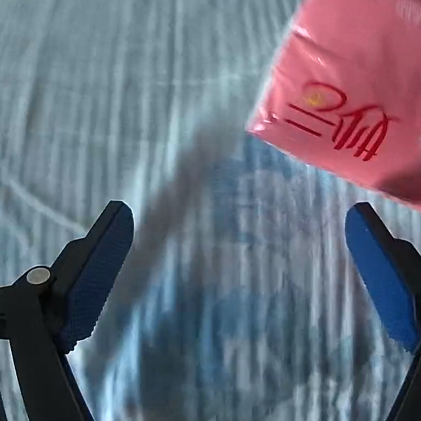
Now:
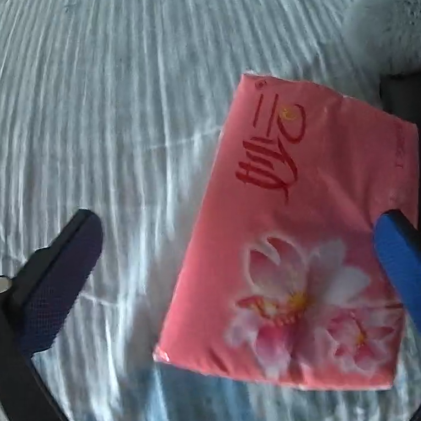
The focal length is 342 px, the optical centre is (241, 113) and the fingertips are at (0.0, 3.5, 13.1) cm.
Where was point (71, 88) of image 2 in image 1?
[87, 19]
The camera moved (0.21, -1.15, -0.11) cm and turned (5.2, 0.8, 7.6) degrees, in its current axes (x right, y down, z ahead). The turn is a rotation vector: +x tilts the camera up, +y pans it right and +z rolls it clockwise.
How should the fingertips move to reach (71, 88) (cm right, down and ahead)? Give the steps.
Same point in image 1: (87, 19)
Lens distortion: too large to triangulate
Estimated depth ≈ 19.6 cm
Right of the camera ≈ -10.6 cm
Down from the camera ≈ -1.6 cm
From the fingertips = (right, down, depth) − fingertips = (-10.6, -1.6, 19.6) − (0.0, 3.5, 13.1) = (-10.6, -5.1, 6.5) cm
Between the fingers? no
